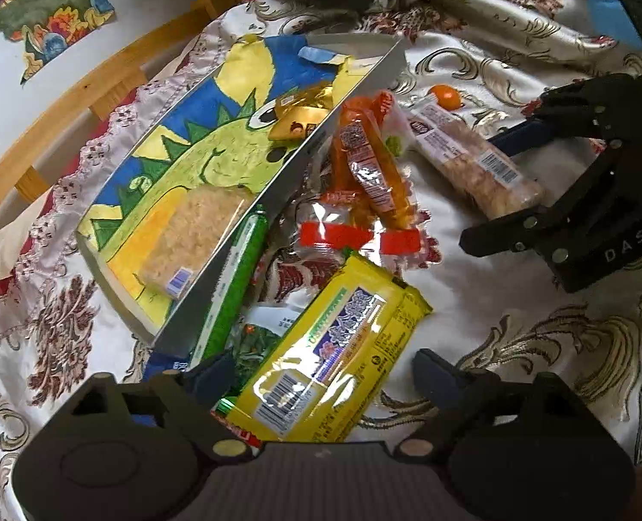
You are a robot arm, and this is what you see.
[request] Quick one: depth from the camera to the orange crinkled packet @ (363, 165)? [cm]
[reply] 17.8cm or so.
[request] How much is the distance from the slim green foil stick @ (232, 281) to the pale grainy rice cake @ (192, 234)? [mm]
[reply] They're about 74mm apart.
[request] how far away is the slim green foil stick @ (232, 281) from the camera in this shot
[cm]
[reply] Depth: 18.0cm.
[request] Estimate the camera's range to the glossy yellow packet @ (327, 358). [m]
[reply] Maybe 0.136m.
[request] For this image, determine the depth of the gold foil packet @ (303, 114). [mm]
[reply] Somewhere near 249mm.
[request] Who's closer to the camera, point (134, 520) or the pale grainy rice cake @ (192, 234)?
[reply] Point (134, 520) is nearer the lens.
